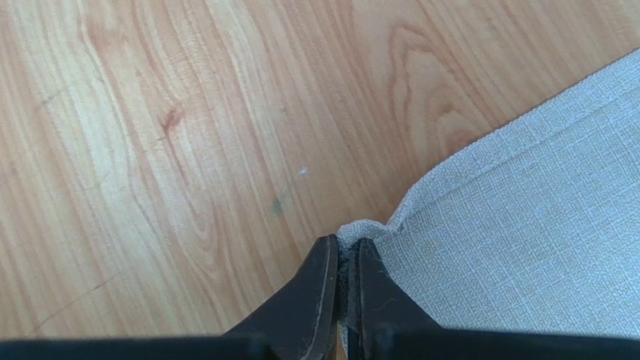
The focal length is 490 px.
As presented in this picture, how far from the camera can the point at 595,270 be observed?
144mm

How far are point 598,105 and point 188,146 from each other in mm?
131

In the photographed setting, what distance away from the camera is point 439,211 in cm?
15.0

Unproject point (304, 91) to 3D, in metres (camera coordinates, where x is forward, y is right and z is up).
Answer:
(0.158, -0.005, 0.029)

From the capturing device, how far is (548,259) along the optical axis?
0.146 meters

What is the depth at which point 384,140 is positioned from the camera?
155 mm

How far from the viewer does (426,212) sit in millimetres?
151

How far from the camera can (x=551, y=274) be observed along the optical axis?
0.145 metres

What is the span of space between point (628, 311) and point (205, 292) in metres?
0.131

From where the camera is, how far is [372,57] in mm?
157

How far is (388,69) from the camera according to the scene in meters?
0.157

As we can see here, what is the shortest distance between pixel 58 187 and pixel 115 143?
24 millimetres

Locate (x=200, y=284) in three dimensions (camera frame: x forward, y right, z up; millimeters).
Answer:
(157, -38, -34)

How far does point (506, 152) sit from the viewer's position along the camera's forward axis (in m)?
0.150

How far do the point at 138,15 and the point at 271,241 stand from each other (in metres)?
0.087

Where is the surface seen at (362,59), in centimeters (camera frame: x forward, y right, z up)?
(15.8, 1.4, 3.9)

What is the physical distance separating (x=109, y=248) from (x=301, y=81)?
0.083m

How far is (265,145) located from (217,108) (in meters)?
0.020
